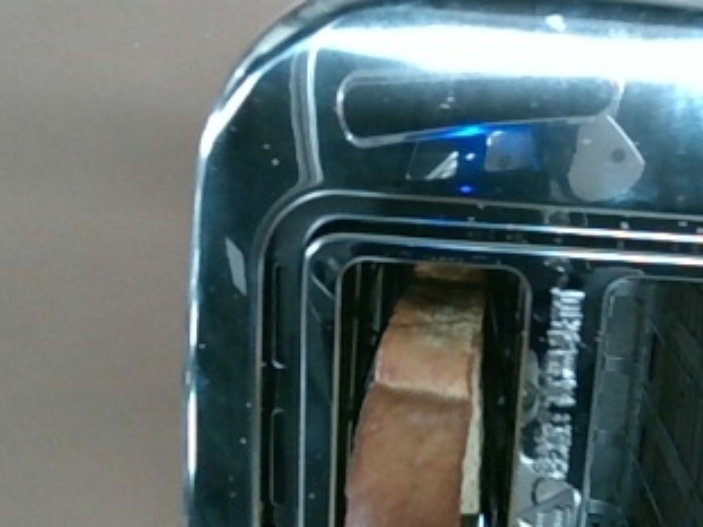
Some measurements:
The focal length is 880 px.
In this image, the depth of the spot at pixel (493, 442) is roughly 7 inches.
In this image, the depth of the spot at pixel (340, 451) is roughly 7 inches.
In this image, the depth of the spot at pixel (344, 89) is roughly 6 inches.
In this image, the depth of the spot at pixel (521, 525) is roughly 7 inches.
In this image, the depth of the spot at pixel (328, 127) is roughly 6 inches.
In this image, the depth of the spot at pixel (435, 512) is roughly 5 inches.
